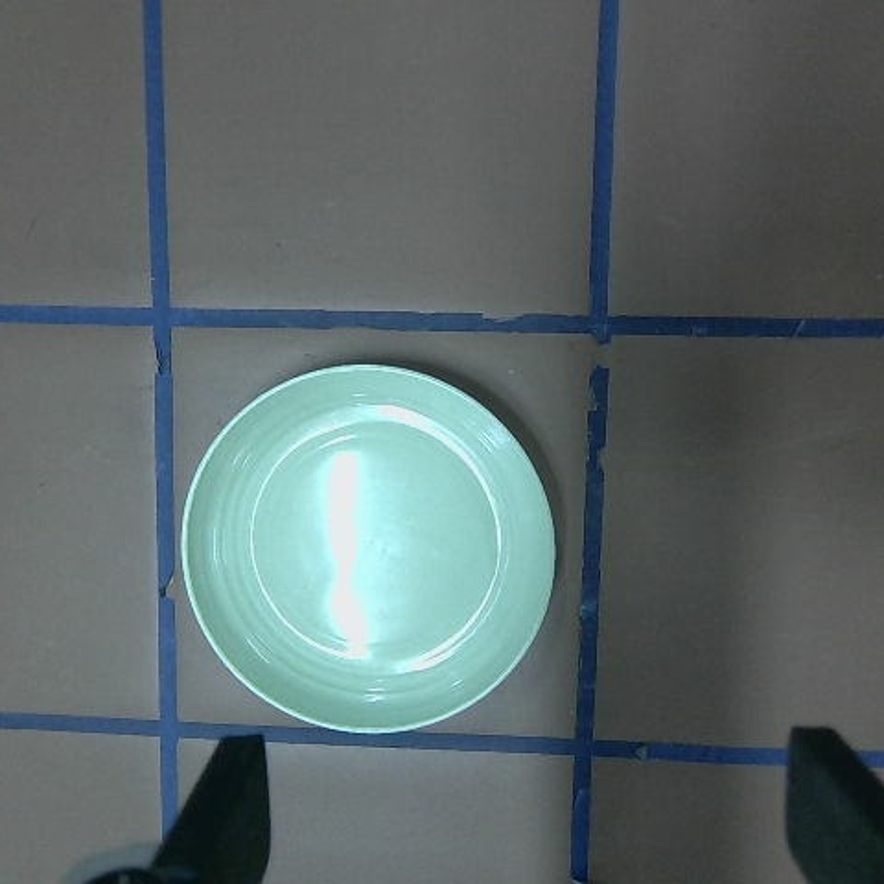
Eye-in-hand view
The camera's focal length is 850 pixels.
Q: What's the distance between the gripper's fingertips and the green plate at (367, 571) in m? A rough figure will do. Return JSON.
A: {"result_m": 0.33}
